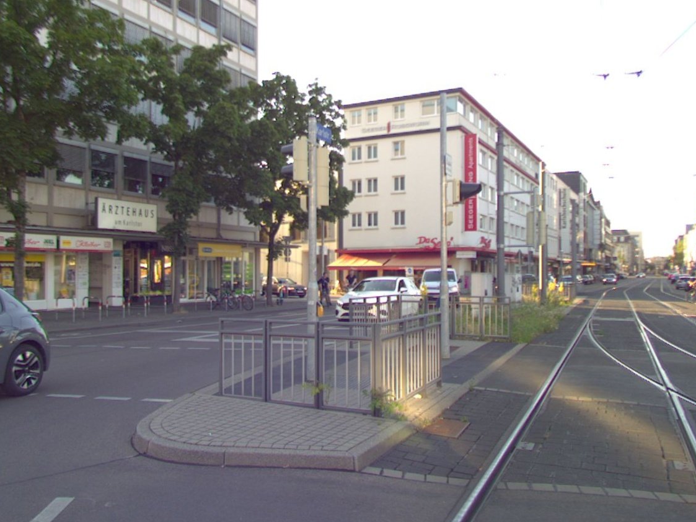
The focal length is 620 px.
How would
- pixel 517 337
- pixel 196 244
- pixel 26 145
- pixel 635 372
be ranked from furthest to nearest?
1. pixel 196 244
2. pixel 26 145
3. pixel 517 337
4. pixel 635 372

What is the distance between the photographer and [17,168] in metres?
17.9

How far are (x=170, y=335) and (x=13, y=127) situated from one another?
7769 millimetres

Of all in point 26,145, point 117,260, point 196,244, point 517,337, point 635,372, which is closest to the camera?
point 635,372

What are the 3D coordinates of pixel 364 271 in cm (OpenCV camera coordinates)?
(125, 81, 4921)

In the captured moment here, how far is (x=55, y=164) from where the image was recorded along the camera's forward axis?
21109 mm

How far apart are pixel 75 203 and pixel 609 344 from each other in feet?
68.1

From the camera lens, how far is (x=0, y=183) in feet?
60.8

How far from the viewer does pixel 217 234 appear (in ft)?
110

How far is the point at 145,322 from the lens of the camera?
22.4 m

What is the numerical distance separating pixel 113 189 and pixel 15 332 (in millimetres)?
21525

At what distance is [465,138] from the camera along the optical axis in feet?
168

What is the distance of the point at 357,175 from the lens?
5341cm

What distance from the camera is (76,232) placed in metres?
25.3

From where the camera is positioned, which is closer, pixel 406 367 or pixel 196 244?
pixel 406 367

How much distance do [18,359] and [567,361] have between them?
9092 millimetres

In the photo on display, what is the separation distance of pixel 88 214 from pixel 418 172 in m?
30.7

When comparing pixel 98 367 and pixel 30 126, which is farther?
pixel 30 126

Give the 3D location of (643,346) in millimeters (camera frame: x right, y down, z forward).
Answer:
(6646, 1872, 14467)

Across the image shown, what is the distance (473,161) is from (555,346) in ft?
122

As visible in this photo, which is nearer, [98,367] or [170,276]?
[98,367]

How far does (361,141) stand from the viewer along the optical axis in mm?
53340

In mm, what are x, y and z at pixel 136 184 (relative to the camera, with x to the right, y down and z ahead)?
(-11849, -4166, 33924)
